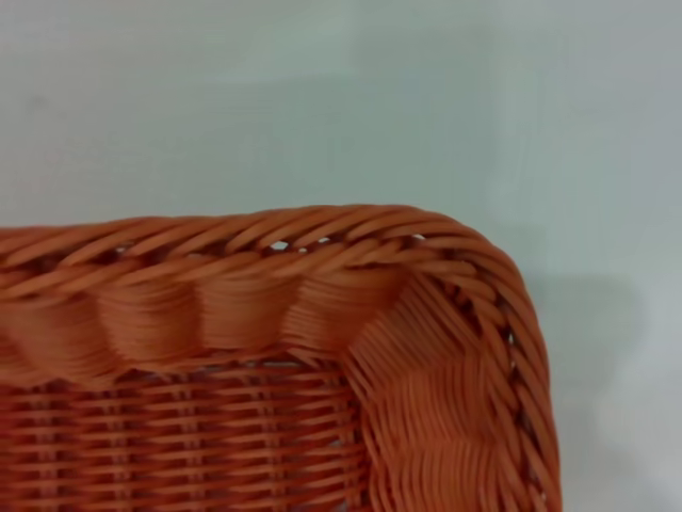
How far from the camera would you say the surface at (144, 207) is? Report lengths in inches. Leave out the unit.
9.7
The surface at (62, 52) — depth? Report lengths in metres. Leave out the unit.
0.246
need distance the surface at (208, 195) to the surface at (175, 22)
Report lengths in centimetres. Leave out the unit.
6.9
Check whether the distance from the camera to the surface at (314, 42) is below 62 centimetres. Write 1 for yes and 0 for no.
1
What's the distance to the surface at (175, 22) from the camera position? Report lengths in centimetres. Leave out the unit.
25.4
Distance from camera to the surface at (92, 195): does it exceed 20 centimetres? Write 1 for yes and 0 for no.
1
